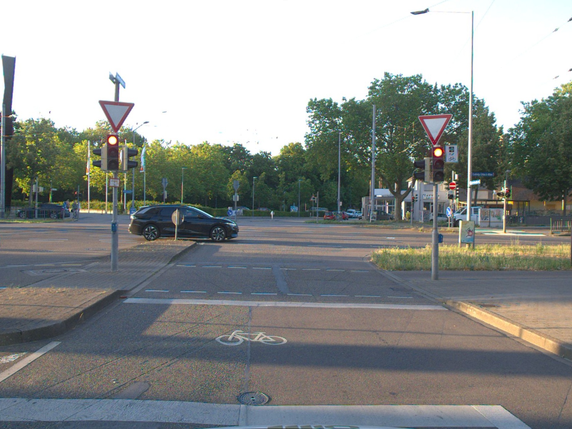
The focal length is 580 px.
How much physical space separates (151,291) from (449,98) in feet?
209

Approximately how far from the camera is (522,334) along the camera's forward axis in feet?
25.7

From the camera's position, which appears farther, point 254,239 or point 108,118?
point 254,239

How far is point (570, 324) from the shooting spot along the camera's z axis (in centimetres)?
786

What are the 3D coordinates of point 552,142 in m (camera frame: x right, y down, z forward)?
(27.86, -7.16, 60.53)

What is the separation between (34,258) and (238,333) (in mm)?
12464

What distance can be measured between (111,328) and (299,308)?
3.21m

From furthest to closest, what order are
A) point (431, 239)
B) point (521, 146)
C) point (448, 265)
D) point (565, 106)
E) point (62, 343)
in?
point (521, 146)
point (565, 106)
point (431, 239)
point (448, 265)
point (62, 343)

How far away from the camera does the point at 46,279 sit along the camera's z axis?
1258cm

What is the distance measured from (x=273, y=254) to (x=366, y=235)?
1328 centimetres

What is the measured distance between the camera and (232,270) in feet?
49.0

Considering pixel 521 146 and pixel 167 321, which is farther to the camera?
pixel 521 146

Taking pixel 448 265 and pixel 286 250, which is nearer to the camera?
pixel 448 265

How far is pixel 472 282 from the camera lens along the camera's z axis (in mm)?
13387

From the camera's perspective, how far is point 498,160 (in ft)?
192

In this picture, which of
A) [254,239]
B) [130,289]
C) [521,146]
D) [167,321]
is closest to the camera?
[167,321]

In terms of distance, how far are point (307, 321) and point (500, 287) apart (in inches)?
230

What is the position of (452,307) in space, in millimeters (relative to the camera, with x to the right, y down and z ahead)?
(2919, 1554, 10175)

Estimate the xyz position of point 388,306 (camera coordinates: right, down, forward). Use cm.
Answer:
(176, 152, 995)

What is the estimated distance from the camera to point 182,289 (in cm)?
1150

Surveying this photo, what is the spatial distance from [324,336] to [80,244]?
17.7 metres

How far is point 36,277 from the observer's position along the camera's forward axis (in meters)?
12.8

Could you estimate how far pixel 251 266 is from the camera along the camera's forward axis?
16152 mm
